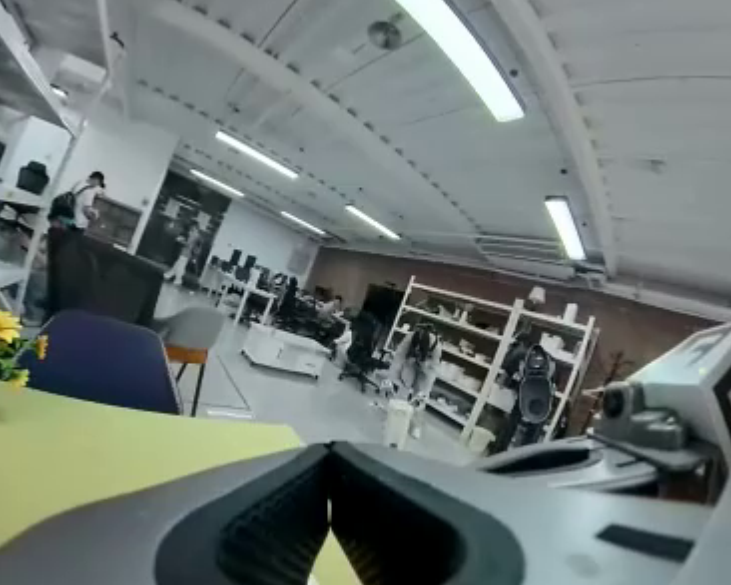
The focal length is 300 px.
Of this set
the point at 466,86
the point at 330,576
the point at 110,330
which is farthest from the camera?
the point at 466,86

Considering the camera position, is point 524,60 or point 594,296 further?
point 594,296

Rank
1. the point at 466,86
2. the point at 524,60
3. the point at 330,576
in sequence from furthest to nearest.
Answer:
1. the point at 466,86
2. the point at 524,60
3. the point at 330,576

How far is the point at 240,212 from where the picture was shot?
4.428m

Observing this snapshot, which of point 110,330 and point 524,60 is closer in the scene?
point 110,330

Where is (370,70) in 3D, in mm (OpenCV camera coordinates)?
(91, -1843, 2206)

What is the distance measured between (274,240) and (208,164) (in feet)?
5.547

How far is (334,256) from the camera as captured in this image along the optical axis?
5.182 meters

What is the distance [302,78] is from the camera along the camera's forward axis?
2.432 metres

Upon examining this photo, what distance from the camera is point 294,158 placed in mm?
4303

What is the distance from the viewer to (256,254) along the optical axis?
461.5cm

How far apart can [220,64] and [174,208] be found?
253.0 cm

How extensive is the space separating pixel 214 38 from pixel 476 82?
6.937 feet

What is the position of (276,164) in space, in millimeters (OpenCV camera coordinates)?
(-1145, -1715, 3715)

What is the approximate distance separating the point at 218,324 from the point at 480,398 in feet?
11.640

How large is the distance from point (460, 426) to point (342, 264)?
3.256 meters

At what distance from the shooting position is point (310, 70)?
7.718ft

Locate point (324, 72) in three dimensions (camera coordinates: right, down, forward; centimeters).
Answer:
(-31.2, -197.5, 234.9)

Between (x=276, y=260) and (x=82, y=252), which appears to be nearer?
(x=82, y=252)

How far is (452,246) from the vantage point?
5.003 m

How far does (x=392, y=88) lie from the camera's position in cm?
234.8

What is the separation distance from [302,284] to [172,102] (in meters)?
3.523

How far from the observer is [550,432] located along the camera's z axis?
3211 millimetres
